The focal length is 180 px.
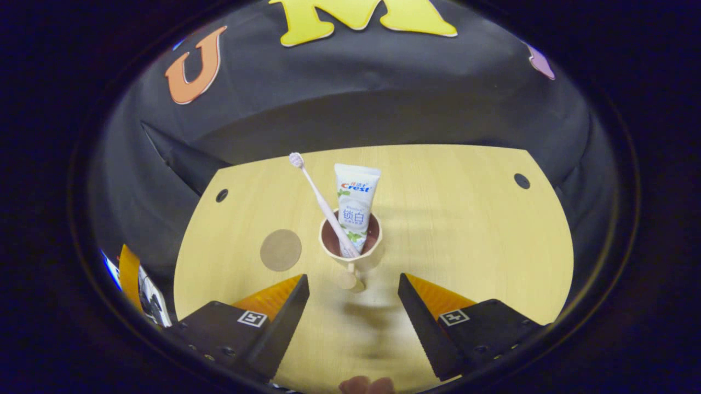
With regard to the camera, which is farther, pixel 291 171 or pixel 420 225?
pixel 291 171

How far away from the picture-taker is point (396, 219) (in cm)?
30.5

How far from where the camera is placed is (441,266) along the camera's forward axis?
23.8 cm

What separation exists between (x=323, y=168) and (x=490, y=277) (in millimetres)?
444

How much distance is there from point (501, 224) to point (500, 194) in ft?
0.289

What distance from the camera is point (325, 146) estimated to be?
1.496ft

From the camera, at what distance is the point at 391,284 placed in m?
0.236

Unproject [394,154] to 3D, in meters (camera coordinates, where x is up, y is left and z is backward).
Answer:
(0.132, -0.106, -0.414)

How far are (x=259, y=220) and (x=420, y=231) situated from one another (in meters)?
0.331

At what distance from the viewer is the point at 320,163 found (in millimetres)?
432

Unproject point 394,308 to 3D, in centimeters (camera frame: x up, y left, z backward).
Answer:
(-18.2, -6.3, -21.1)

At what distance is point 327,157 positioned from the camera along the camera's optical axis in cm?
44.4

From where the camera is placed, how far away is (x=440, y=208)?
11.87 inches

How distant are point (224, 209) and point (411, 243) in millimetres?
466

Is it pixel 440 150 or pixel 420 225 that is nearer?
pixel 420 225

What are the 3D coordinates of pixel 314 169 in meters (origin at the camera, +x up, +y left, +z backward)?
(0.088, 0.093, -0.422)

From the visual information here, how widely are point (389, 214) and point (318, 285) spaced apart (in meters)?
0.187

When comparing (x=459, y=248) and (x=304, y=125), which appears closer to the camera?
(x=459, y=248)

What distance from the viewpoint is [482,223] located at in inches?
10.40

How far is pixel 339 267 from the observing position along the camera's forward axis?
267 mm

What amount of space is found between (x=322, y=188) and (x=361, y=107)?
9.10 inches
